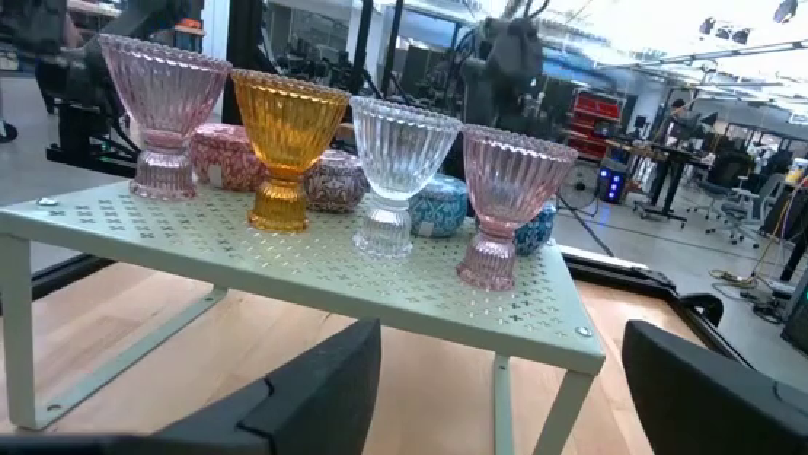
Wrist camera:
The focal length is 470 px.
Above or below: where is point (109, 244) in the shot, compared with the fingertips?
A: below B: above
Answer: B
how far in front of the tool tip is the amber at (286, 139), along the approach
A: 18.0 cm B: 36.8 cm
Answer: A
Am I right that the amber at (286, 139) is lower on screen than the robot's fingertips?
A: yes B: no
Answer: B
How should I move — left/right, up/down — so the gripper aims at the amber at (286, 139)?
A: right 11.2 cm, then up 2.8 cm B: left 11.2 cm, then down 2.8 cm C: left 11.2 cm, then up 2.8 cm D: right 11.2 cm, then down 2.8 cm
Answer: C
